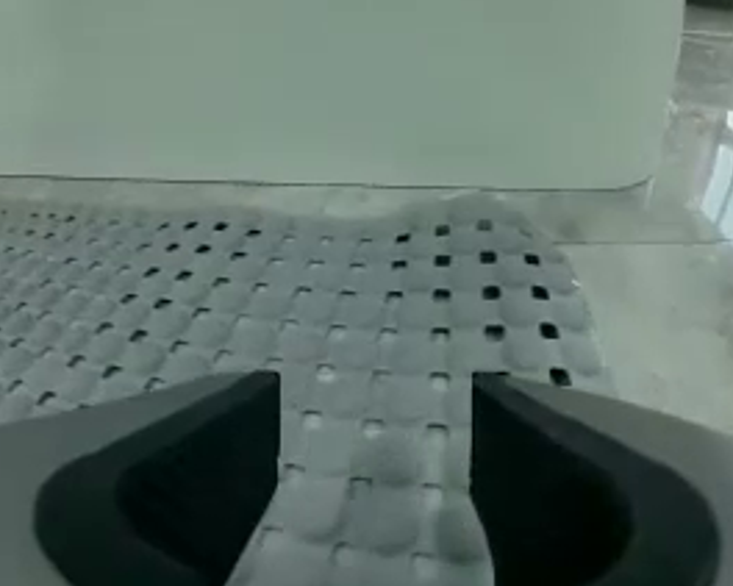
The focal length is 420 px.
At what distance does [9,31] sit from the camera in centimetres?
28.6

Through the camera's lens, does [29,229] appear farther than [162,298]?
Yes

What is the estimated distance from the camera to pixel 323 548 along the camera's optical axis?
15.9 cm

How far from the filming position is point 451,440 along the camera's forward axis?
185 millimetres

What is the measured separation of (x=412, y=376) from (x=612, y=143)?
0.768 feet

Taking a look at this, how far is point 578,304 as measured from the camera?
9.12 inches

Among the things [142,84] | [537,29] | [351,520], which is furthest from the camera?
[142,84]

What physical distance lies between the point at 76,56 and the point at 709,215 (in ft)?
1.86

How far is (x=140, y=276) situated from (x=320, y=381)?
155mm

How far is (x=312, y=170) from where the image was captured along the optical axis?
0.33 m

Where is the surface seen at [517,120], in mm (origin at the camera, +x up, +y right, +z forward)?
(122, 113, 279)

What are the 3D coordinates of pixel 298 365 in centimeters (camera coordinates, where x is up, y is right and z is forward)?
(-3.7, -3.4, 21.9)

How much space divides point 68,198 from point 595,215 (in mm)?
482

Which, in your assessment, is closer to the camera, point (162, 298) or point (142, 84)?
point (162, 298)

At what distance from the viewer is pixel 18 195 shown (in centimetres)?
37.9

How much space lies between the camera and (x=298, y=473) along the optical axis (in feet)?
0.59

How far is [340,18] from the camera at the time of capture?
0.25 meters
